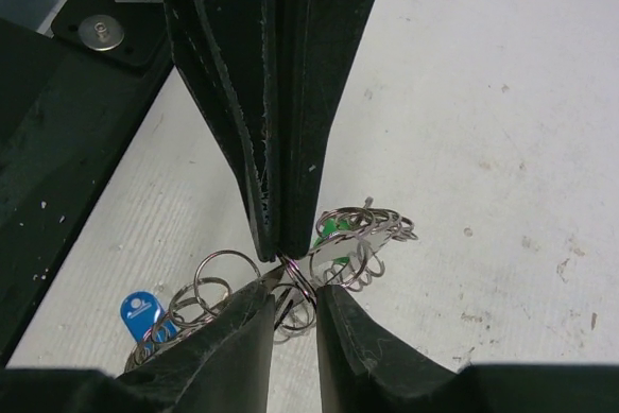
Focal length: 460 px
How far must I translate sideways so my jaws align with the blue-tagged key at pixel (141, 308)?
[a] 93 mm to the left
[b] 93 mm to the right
[a] 93 mm to the left
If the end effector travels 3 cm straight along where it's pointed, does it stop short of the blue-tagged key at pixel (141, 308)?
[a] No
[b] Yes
[b] Yes
